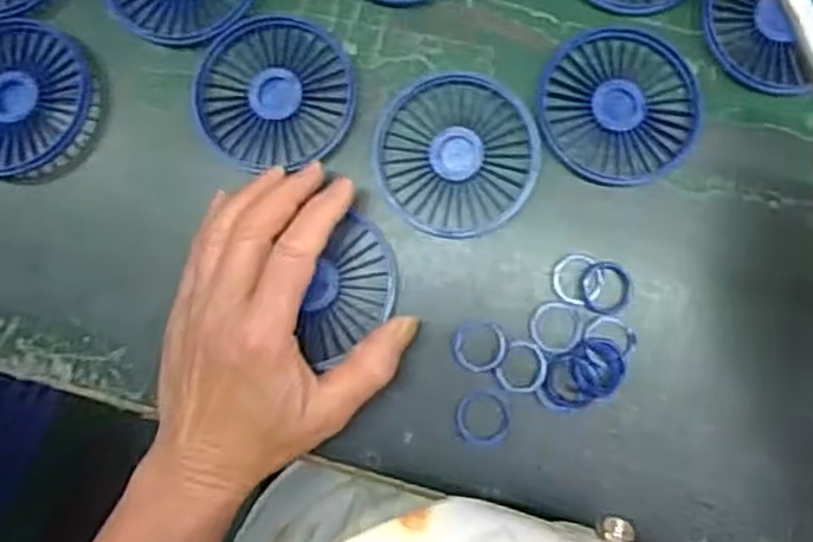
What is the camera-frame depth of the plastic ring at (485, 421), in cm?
41.0
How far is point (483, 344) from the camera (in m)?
0.42
